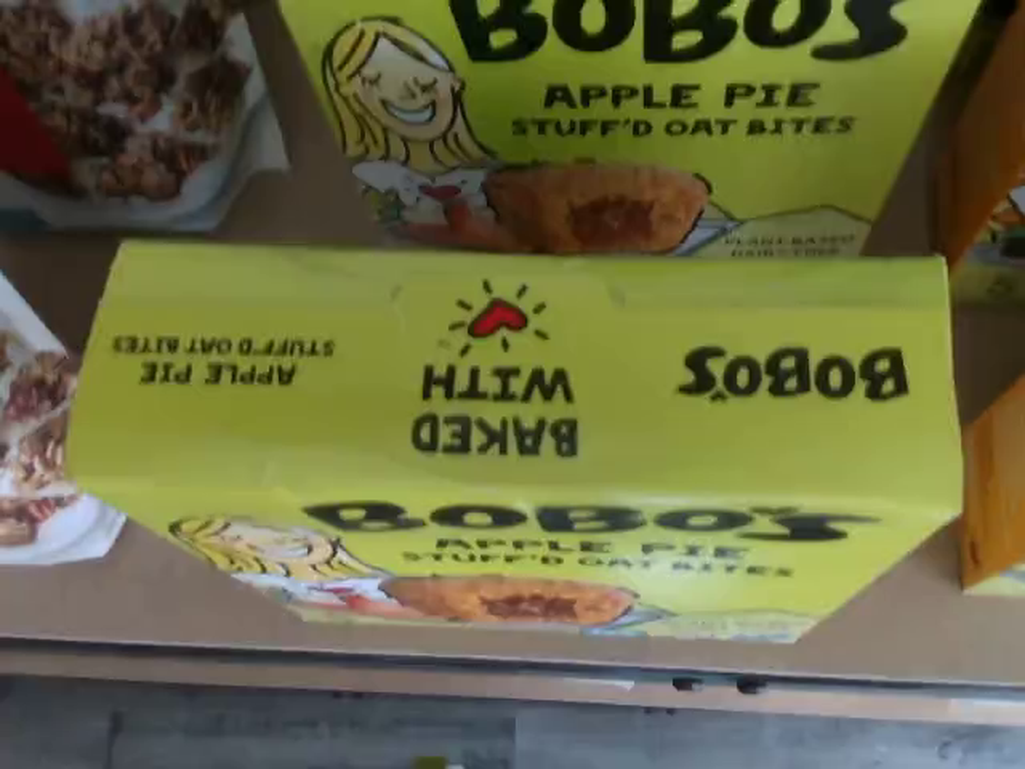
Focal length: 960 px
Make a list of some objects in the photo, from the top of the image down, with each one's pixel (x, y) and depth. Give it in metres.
white granola package: [159, 112], 0.304 m
orange box: [980, 210], 0.285 m
white granola package: [45, 519], 0.291 m
orange box: [993, 524], 0.271 m

